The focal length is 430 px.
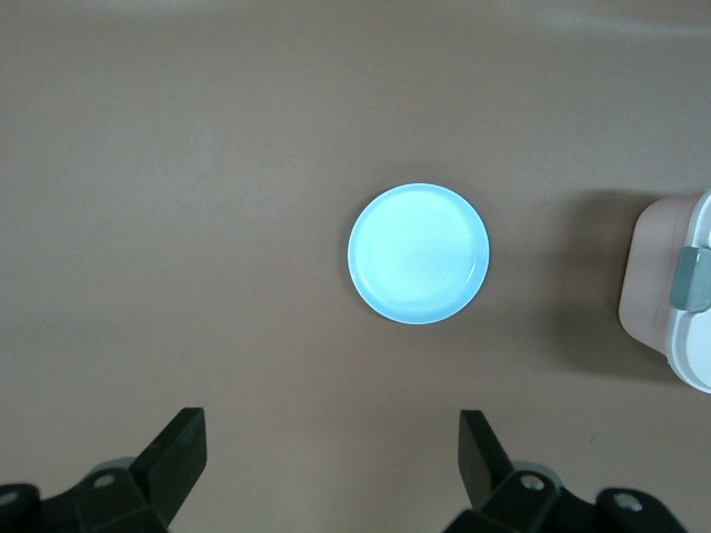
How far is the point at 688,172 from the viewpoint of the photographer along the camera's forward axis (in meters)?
0.574

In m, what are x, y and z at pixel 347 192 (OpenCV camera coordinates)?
(-0.016, -0.104, 0.573)

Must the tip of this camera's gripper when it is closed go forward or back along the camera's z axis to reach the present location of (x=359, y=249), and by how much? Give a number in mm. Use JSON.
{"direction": "forward", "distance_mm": 412}

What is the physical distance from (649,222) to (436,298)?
0.285m

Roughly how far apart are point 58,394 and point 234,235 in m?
0.343

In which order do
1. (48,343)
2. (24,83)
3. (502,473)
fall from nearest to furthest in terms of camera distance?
(502,473) < (24,83) < (48,343)

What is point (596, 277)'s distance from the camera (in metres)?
0.591

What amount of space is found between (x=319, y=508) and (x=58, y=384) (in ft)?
1.357

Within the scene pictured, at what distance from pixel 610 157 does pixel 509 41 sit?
20.3 centimetres

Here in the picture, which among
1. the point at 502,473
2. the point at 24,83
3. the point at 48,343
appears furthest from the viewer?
the point at 48,343

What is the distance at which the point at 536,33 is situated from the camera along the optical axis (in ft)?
1.804

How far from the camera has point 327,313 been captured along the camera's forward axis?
594 millimetres

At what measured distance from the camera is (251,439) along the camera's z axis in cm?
61.7

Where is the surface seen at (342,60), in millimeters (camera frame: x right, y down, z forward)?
(-21, -271, 552)

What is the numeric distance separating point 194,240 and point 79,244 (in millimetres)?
158

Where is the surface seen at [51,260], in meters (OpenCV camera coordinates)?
(-0.419, -0.015, 0.581)

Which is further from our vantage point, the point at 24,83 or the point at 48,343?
the point at 48,343

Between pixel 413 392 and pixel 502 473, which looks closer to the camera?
pixel 502 473

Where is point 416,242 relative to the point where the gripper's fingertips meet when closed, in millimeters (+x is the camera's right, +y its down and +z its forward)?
(87, -101, 415)

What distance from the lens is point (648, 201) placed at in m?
0.578

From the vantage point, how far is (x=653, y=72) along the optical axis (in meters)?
0.557

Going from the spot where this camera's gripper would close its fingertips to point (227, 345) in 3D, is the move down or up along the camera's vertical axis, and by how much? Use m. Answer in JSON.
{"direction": "down", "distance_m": 0.042}

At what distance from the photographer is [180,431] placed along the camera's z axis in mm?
131

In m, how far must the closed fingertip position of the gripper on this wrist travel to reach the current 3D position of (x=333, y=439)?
0.488

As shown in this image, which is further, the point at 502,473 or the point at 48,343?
the point at 48,343

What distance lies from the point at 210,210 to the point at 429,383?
0.384 m

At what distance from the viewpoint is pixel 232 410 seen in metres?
0.611
